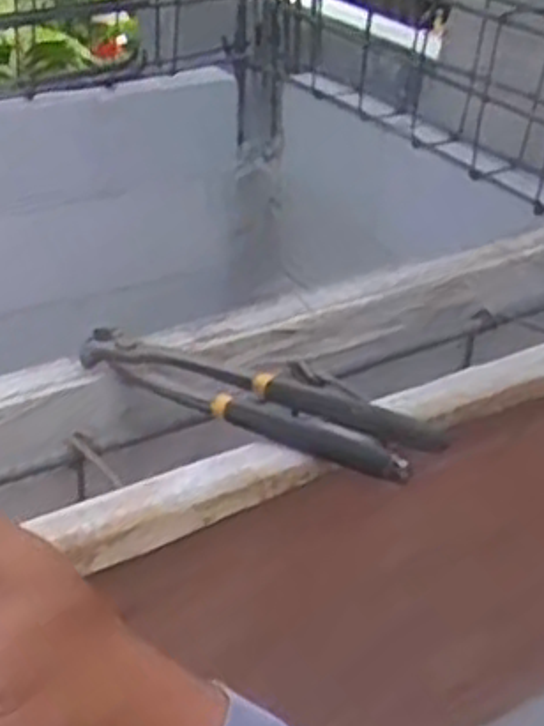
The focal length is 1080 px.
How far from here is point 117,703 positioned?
0.935ft

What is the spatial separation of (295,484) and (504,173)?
120.1cm

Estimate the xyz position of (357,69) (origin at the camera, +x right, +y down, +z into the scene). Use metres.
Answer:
(0.159, -0.543, 2.023)

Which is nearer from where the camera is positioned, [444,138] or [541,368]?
[541,368]

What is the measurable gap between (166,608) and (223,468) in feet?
0.41

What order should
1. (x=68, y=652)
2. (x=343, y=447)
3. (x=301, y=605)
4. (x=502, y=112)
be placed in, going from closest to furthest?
(x=68, y=652)
(x=343, y=447)
(x=301, y=605)
(x=502, y=112)

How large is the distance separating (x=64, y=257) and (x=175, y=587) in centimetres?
167.5

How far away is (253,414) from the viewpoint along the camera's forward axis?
0.55m

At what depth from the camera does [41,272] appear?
2181 millimetres

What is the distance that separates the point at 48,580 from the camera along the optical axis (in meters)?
0.28

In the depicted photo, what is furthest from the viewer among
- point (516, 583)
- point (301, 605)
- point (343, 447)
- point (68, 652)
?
point (516, 583)

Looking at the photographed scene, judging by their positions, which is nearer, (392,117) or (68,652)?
(68,652)

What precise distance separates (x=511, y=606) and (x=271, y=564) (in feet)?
1.33

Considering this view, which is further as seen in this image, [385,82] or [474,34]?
[385,82]

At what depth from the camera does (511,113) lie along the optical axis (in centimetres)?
166.8

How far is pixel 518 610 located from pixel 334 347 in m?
0.39

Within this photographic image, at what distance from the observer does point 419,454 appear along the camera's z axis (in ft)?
1.82

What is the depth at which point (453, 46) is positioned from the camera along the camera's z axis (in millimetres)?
1775

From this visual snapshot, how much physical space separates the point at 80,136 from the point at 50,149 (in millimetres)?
66

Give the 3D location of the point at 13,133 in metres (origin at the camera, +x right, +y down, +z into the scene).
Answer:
(-0.488, -0.432, 2.044)

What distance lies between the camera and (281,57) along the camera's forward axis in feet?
7.31

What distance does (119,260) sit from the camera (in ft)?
7.35

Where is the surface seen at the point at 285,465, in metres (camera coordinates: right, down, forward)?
(0.007, 0.051, 0.535)
